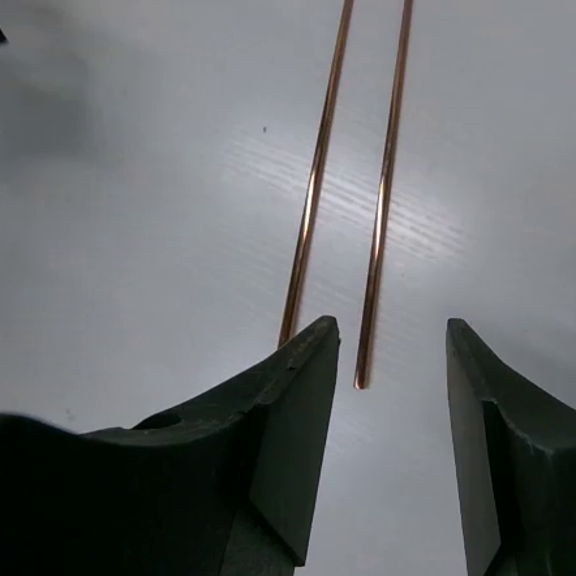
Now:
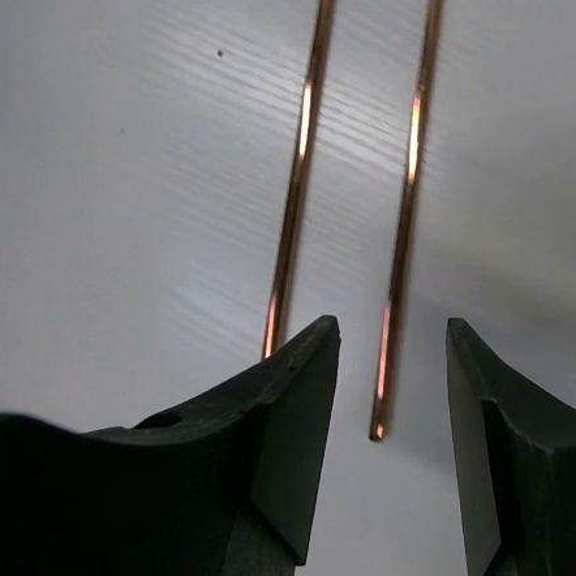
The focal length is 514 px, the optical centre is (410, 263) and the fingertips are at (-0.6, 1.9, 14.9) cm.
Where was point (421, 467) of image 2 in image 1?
[403, 411]
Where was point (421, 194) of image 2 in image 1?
[388, 233]
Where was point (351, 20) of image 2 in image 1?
[344, 127]
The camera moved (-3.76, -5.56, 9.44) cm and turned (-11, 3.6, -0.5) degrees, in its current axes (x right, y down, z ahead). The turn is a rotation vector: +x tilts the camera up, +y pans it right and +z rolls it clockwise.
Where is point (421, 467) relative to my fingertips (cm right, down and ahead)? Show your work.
In image 1: (403, 411)
Lens distortion: small
Without the rotation = (403, 411) rotated by (11, -3.6, 0.5) degrees = (371, 309)
Parallax in y = 309 - 467 = -158 px
Pixels from centre = 309 - 263 = 46 px
Depth = (focal length * move down - pixels from centre * move ahead) / parallax = (514 * (-5.56) - 46 * 9.44) / (-158) = (-2857.84 - 434.24) / (-158) = -3292.08 / (-158) = 20.8 cm
Right of the camera = (x - centre x) * depth / focal length = (421 - 410) * 20.8 / 514 = 0.4 cm
Down from the camera = (y - centre y) * depth / focal length = (467 - 263) * 20.8 / 514 = 8.3 cm
From the fingertips = (right, down, depth) - fingertips = (0.4, 8.3, 20.8) - (-0.6, 1.9, 14.9) = (1.0, 6.4, 5.9) cm
Between the fingers? no
